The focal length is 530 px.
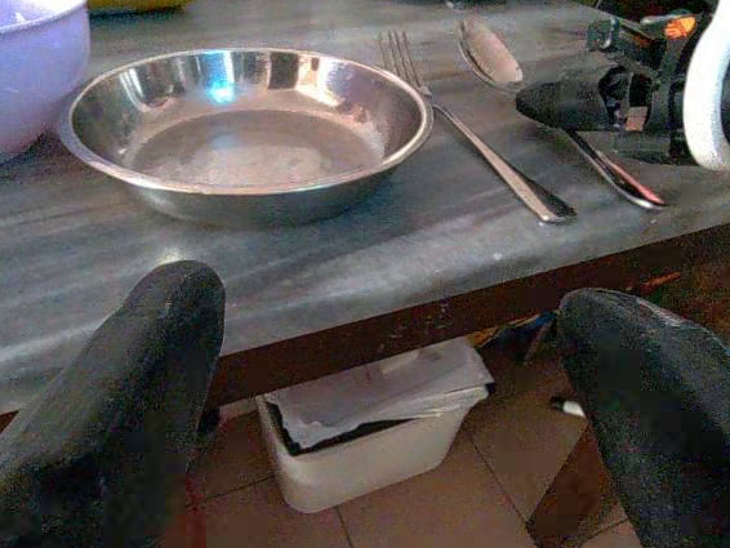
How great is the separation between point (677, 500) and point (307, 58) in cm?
27.0

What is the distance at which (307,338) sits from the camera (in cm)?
19.0

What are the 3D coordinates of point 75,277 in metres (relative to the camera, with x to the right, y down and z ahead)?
(-0.104, 0.001, 0.184)

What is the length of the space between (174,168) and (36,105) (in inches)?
2.33

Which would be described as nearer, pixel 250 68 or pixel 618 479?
pixel 618 479

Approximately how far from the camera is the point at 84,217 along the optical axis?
0.690ft

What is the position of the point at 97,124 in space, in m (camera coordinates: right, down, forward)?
(-0.118, -0.066, 0.226)

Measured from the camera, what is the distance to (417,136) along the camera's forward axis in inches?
8.79

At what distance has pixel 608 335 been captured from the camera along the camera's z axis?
8.7 centimetres

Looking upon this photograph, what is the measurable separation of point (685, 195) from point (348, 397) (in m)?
0.54

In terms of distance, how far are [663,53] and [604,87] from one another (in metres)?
0.03

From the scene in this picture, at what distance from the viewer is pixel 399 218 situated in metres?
0.23

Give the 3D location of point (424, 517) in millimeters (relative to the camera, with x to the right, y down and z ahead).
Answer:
(97, 398, 860)

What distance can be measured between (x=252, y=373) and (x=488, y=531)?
0.80 m

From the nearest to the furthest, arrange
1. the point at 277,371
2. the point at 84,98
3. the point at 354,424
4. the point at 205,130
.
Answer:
the point at 277,371, the point at 84,98, the point at 205,130, the point at 354,424

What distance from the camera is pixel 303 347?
0.19 meters

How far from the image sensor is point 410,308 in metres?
0.20

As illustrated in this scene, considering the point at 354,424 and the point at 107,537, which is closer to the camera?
the point at 107,537

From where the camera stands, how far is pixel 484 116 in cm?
31.2

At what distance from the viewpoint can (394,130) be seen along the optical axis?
26.1 centimetres

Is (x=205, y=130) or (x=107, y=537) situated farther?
(x=205, y=130)

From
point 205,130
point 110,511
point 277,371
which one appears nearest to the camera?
point 110,511

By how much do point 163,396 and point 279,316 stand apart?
0.370 feet
